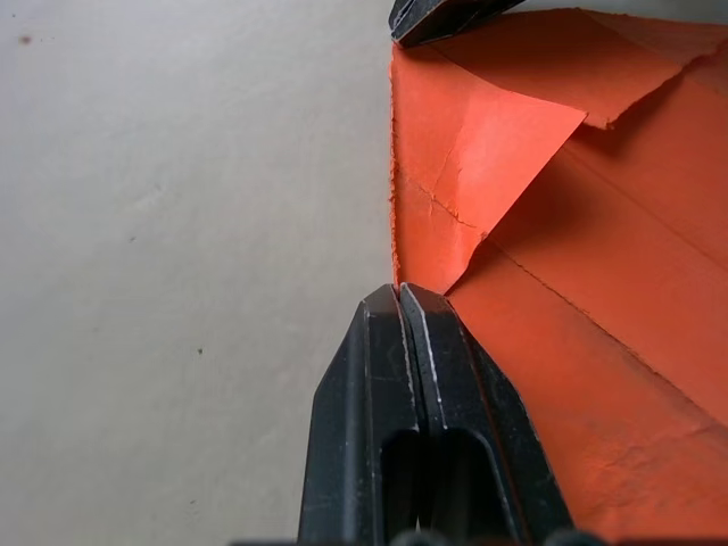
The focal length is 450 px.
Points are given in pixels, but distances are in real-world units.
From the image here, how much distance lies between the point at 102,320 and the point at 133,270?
0.045ft

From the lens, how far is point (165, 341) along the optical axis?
4.04 inches

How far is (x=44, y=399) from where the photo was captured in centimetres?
9.8

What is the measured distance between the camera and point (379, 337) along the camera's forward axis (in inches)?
2.77

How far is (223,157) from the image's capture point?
121mm

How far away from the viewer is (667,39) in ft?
0.422

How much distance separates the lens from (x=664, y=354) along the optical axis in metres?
0.097

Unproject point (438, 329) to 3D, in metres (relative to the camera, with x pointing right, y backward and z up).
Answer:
(0.012, -0.073, -0.009)

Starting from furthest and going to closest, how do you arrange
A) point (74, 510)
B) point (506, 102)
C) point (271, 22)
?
point (271, 22)
point (506, 102)
point (74, 510)

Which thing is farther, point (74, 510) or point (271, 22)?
point (271, 22)

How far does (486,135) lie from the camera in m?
0.114

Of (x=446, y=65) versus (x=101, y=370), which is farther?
(x=446, y=65)

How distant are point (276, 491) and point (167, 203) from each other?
75mm

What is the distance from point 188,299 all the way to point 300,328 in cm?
2.8

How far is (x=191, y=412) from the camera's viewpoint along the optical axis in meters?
0.097

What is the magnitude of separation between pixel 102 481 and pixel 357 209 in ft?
0.269

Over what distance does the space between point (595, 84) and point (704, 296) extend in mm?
62

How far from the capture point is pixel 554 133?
0.102m

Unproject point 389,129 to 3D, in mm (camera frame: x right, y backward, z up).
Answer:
(7, -122, 39)

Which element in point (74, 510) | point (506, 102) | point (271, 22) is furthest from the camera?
point (271, 22)

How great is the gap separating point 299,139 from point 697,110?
0.109 metres

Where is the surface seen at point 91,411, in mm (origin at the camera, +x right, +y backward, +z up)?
(-60, -97, -31)

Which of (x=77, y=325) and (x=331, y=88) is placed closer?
(x=77, y=325)
